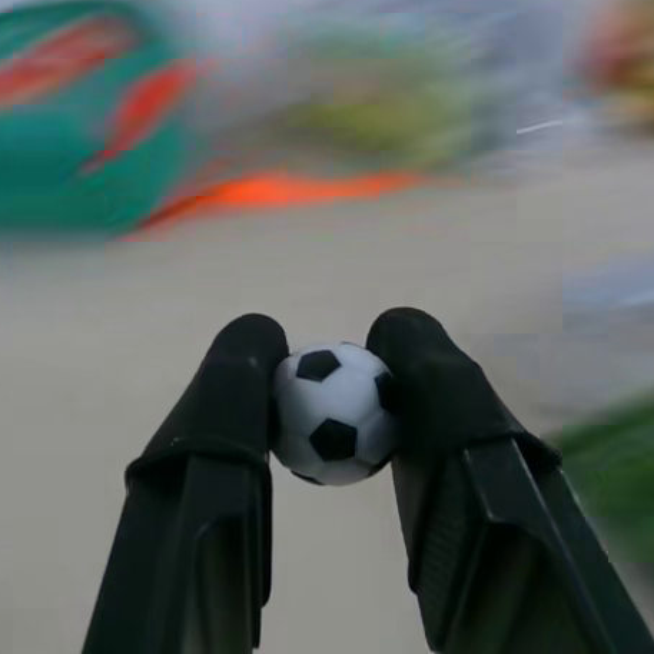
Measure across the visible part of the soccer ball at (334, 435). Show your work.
Physical span: about 2.0 cm
Edges: (334, 344), (334, 485)
Span in pixels = 485 - 344 = 141 px
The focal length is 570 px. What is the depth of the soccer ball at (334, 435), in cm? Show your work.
Distance from the camera = focal length * physical span / span in pixels = 570 * 2.0 / 141 = 8.1 cm
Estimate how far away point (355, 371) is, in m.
0.079
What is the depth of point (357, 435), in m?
0.075
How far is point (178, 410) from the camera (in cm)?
6.9
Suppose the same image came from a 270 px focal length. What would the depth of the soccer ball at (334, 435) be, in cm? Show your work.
Distance from the camera = focal length * physical span / span in pixels = 270 * 2.0 / 141 = 3.8 cm
